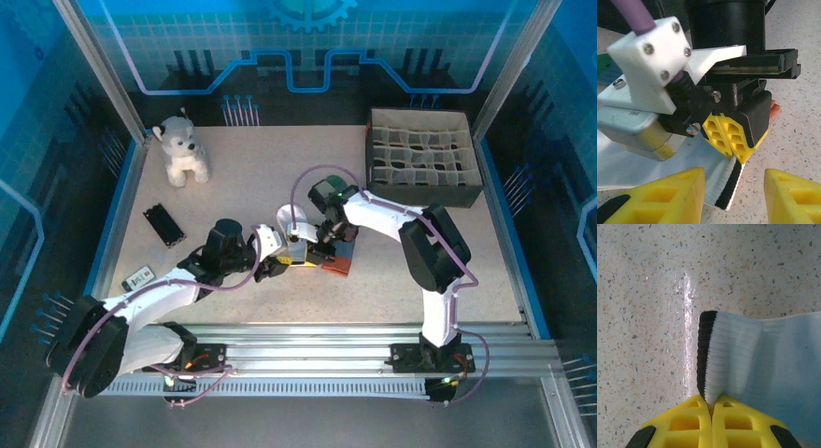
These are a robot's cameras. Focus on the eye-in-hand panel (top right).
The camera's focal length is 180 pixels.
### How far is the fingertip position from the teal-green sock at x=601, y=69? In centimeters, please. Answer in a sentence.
Distance is 33.1 cm.

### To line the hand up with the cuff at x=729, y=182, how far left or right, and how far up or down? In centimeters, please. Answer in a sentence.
Jog 0.4 cm left and 5.6 cm down.

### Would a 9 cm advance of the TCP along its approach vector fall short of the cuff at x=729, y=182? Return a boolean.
false

